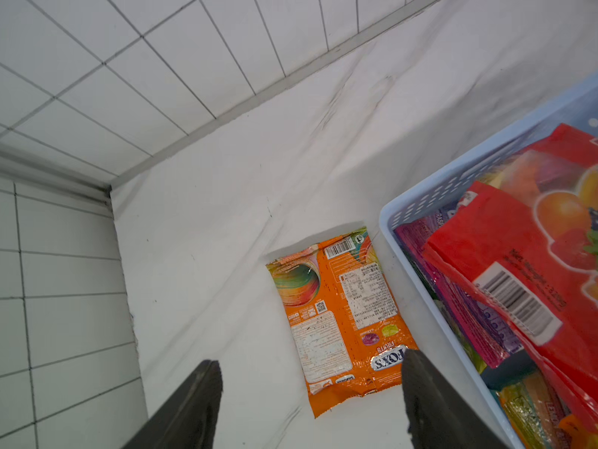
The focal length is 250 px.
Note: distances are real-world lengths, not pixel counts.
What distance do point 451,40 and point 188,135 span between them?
1.327 feet

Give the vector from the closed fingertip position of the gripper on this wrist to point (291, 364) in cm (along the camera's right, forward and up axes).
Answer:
(-0.7, 21.7, -11.2)

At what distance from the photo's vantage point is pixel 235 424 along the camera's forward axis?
0.315m

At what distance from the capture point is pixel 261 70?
0.370 m

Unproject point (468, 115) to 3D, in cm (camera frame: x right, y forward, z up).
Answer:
(21.0, 31.7, 12.6)

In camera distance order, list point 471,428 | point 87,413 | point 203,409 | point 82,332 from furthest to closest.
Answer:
point 82,332
point 87,413
point 203,409
point 471,428

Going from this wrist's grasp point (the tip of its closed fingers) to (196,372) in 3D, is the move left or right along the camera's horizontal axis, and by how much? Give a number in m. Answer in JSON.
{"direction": "left", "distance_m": 0.033}

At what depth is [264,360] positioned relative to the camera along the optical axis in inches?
12.58

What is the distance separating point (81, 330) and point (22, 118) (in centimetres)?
27.1

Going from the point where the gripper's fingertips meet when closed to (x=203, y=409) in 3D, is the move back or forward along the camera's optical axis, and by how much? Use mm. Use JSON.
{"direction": "back", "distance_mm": 20}

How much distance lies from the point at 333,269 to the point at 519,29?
365 mm

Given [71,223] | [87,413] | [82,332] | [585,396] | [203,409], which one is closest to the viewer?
[203,409]

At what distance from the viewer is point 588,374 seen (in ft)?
0.498

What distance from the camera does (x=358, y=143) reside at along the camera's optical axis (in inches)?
13.49

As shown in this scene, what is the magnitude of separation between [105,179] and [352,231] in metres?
0.431

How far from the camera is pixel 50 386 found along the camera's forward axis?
0.996ft

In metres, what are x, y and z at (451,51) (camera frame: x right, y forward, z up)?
(0.200, 0.336, 0.214)

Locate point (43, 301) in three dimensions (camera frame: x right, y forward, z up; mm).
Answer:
(-343, 331, -97)

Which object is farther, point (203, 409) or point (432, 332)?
point (432, 332)

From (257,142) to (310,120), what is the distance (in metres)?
0.086

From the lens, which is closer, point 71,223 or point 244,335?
point 244,335

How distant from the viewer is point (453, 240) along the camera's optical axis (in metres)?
0.190

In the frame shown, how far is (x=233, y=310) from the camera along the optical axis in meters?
0.340

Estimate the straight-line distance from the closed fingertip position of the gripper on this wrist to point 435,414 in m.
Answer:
0.049

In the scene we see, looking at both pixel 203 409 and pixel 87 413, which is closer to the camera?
pixel 203 409

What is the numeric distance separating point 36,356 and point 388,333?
0.427m

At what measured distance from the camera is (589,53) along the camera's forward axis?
0.297 m
